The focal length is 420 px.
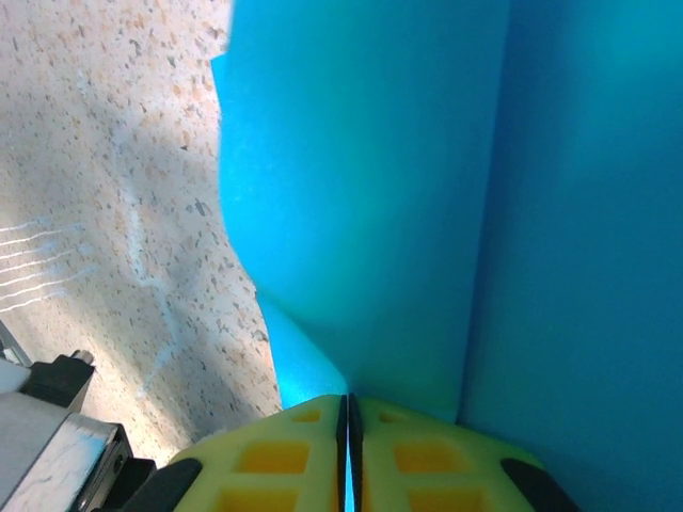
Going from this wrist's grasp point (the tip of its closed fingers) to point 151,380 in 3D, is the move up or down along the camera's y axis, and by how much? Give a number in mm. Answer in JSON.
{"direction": "down", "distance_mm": 20}

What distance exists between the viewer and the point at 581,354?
2.24 inches

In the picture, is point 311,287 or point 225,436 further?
point 311,287

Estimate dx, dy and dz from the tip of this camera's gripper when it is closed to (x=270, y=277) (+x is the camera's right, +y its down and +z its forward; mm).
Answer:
(-19, -30, 8)

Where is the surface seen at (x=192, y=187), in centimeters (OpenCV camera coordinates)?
(-4.1, -2.0, 11.3)

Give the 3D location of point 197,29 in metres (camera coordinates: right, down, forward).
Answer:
(-0.032, -0.051, 0.091)

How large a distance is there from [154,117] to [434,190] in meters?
0.09

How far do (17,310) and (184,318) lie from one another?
0.38m

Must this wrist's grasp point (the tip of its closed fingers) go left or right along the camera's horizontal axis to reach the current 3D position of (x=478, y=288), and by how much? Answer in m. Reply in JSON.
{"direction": "right", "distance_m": 0.019}

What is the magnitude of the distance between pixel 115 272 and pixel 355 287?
0.14 meters

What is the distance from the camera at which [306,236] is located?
0.09 metres

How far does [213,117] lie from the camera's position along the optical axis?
97 millimetres

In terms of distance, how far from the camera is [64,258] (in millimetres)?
226

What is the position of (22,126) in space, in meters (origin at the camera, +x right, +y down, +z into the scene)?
(-0.156, -0.065, 0.202)

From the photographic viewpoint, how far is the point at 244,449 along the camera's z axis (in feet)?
0.22

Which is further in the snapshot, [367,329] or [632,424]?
[367,329]

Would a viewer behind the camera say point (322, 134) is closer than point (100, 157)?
Yes

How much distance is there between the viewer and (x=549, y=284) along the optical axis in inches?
2.23

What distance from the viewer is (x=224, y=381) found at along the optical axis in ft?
0.45

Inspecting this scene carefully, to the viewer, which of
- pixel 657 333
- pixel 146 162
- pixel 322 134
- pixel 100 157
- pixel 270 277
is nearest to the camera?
pixel 657 333

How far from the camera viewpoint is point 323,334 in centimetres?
9.2

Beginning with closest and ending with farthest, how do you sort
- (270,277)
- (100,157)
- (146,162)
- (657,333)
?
(657,333) → (270,277) → (146,162) → (100,157)

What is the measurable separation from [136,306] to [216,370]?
0.190 feet

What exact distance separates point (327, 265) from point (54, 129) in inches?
6.18

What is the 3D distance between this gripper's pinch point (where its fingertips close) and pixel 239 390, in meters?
0.05

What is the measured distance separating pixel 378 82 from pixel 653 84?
0.04 m

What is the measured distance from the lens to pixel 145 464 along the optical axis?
161 mm
